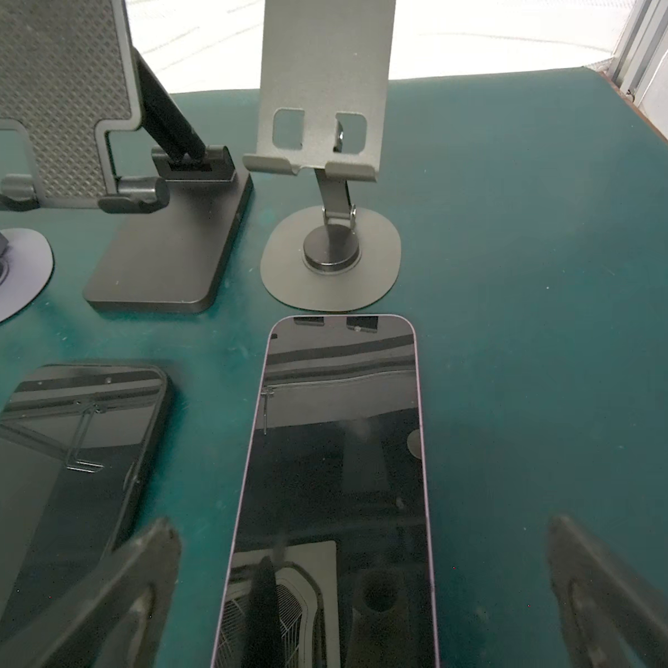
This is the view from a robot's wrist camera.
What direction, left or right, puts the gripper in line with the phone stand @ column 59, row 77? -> Left
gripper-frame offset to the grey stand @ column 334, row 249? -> 0 inches left, 1 inch up and 6 inches forward
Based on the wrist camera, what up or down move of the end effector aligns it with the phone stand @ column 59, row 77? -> 4 inches up
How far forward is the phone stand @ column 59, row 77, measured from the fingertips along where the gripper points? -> About 4 inches
